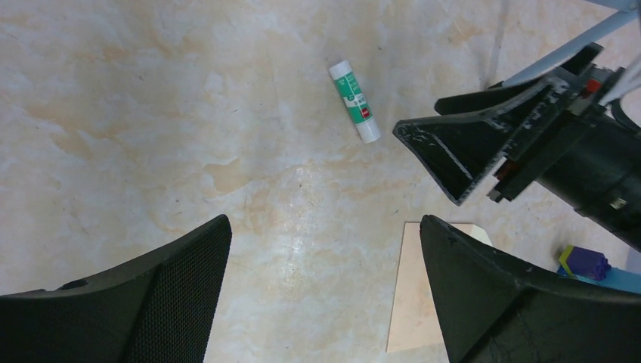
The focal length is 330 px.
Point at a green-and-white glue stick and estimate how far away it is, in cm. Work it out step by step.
Position in the image: (345, 82)
Edge pixels: (337, 64), (374, 141)
Size in the image = √((374 - 337)² + (141 - 64)²) = 85 px
Real size ≈ 8.1 cm
Depth = focal length × real size / size in the image = 330 × 8.1 / 85 = 31.4 cm
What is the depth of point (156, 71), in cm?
25.4
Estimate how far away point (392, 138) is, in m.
0.359
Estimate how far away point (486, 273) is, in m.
0.089
